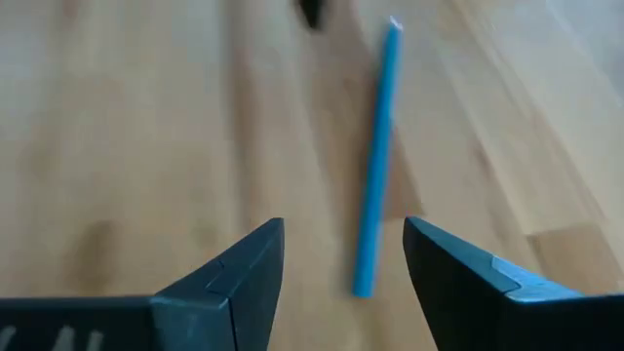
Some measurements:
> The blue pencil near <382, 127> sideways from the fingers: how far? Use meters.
right: 0.024 m
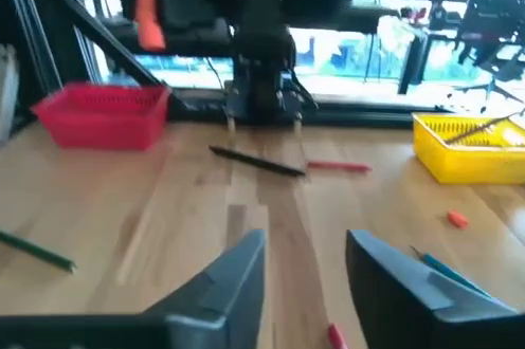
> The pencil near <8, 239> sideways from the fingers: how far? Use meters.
left: 0.257 m
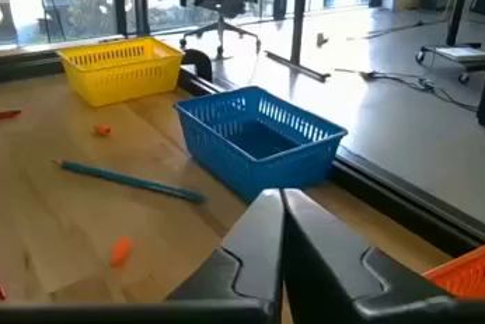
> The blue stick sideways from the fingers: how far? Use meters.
left: 0.185 m
